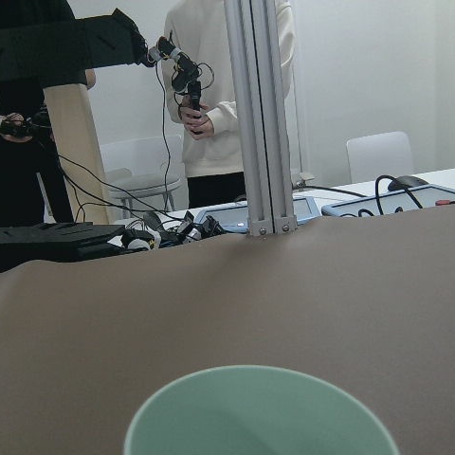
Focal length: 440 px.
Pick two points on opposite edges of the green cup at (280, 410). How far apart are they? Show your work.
Real span ≈ 9.4 cm
Endpoints: (138, 410), (368, 410)
Span in pixels = 368 − 138 = 230 px
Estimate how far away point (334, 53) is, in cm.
240.4
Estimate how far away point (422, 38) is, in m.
2.399
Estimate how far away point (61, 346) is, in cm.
40.4
